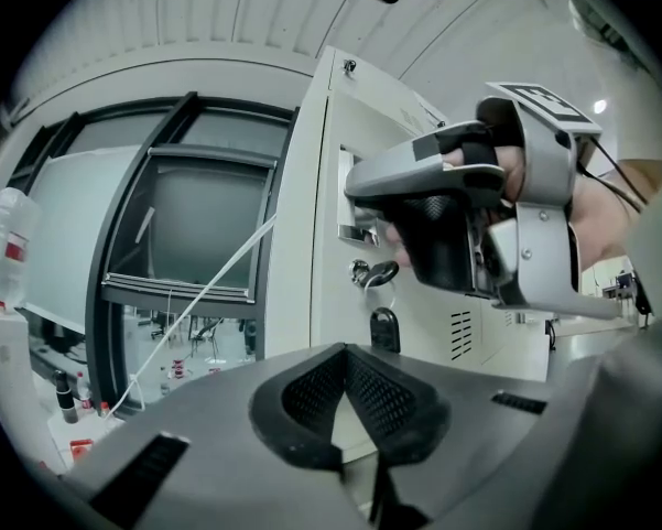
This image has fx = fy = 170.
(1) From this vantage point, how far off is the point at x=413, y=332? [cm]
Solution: 14.4
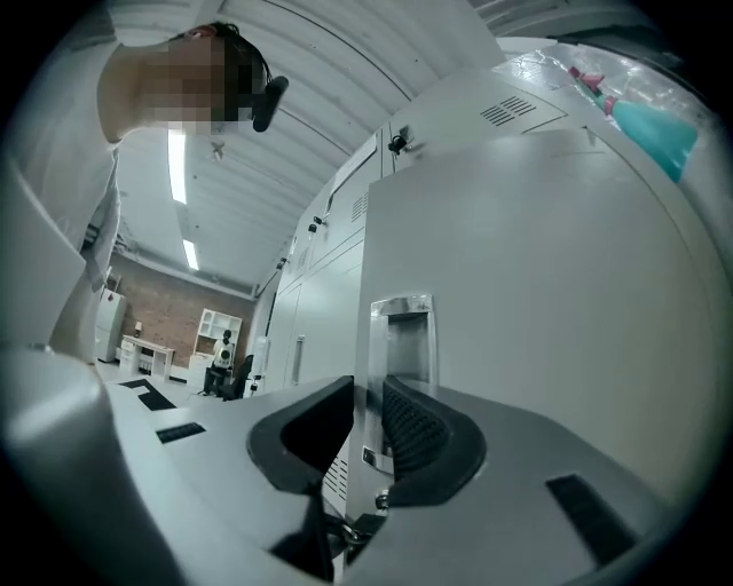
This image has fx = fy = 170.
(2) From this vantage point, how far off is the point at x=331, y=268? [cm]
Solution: 34.2
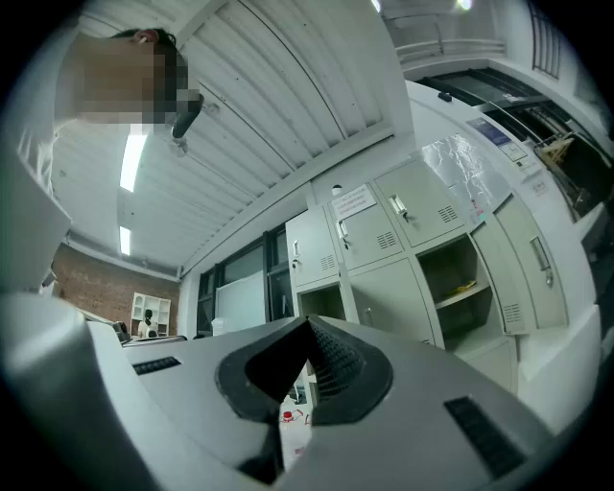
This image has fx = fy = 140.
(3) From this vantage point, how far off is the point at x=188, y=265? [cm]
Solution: 320.6
